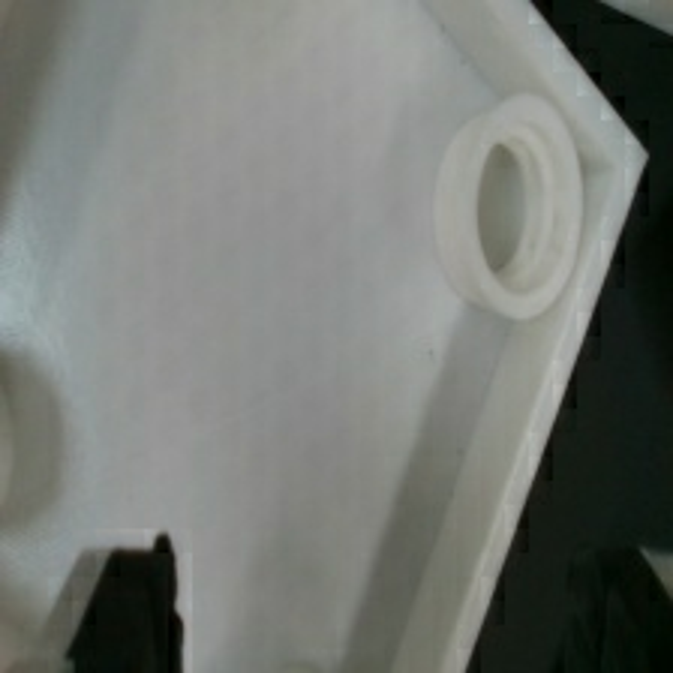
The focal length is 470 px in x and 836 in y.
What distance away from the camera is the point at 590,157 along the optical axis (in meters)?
0.130

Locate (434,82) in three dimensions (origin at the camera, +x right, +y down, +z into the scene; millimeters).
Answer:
(28, -43, 146)

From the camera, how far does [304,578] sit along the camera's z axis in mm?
150

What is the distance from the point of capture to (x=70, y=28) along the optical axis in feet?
0.434

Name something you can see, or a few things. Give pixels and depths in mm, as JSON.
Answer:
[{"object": "panel", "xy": [271, 301], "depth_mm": 143}, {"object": "round socket", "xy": [518, 211], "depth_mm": 147}]

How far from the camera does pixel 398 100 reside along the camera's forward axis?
14.5cm

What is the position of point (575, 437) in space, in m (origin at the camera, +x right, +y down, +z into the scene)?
(0.079, 0.020, 0.161)

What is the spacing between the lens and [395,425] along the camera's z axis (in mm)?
151

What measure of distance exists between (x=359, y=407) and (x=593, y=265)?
69mm

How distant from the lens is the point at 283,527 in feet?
0.485

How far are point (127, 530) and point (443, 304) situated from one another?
10.3cm

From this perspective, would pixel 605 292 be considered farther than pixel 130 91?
Yes

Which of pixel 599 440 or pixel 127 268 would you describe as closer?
pixel 127 268

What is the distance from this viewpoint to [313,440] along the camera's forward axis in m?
0.147

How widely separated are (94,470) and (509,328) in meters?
0.129

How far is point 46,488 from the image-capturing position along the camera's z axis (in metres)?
0.138

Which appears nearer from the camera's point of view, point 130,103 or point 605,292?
point 130,103

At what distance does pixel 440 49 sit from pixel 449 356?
5.3 cm
